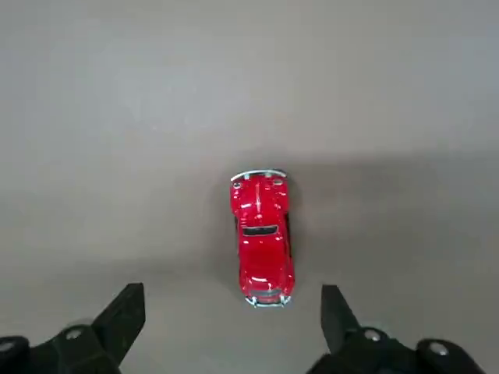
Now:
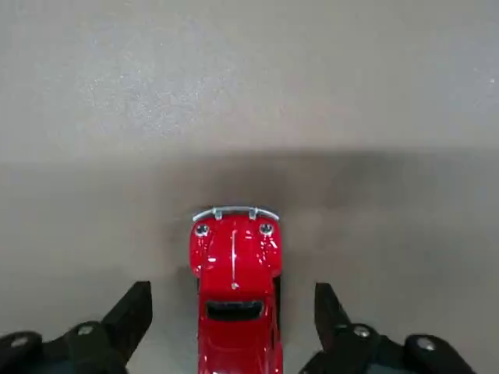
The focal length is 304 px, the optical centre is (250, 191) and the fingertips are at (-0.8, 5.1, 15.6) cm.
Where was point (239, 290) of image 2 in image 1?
[262, 218]
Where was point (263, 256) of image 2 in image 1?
[276, 199]
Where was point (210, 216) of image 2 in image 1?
[241, 177]
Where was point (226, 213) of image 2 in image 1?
[251, 174]
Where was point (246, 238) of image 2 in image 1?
[265, 189]
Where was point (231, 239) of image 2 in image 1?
[255, 189]
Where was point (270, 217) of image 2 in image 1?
[280, 175]
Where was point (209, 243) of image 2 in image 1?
[242, 192]
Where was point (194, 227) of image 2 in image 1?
[232, 184]
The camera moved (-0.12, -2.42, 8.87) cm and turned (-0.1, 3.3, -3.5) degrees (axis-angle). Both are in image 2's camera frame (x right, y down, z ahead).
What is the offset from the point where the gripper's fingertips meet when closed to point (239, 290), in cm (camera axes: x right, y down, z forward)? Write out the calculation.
In image 1: (262, 218)
Lens distortion: small
Without the rotation = (262, 218) rotated by (0.1, -3.3, 3.5) degrees = (243, 218)
Parallax in y = 218 − 290 = -72 px
Pixels from centre = 218 − 191 = 27 px
Depth = (focal length × move down − pixels from centre × move ahead) ÷ parallax = (304 × (-2.42) − 27 × 8.87) ÷ (-72) = (-735.68 − 239.49) ÷ (-72) = -975.17 ÷ (-72) = 13.5 cm
Right of the camera = (x − centre x) × depth ÷ focal length = (239 − 250) × 13.5 ÷ 304 = -0.5 cm
Down from the camera = (y − centre y) × depth ÷ focal length = (290 − 191) × 13.5 ÷ 304 = 4.4 cm
Offset = (right, down, depth) − fingertips = (-0.5, 4.4, 13.5) − (-0.8, 5.1, 15.6) = (0.3, -0.7, -2.1) cm
Between the fingers? yes
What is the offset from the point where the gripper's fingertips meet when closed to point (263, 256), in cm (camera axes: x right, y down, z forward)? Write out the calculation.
In image 1: (276, 199)
Lens distortion: small
Without the rotation = (276, 199) rotated by (0.1, -3.3, 3.5) degrees = (258, 199)
Parallax in y = 199 − 256 = -57 px
Pixels from centre = 199 − 191 = 8 px
Depth = (focal length × move down − pixels from centre × move ahead) ÷ parallax = (304 × (-2.42) − 8 × 8.87) ÷ (-57) = (-735.68 − 70.96) ÷ (-57) = -806.64 ÷ (-57) = 14.2 cm
Right of the camera = (x − centre x) × depth ÷ focal length = (263 − 250) × 14.2 ÷ 304 = 0.6 cm
Down from the camera = (y − centre y) × depth ÷ focal length = (256 − 191) × 14.2 ÷ 304 = 3.0 cm
Offset = (right, down, depth) − fingertips = (0.6, 3.0, 14.2) − (-0.8, 5.1, 15.6) = (1.4, -2.1, -1.4) cm
Between the fingers? no
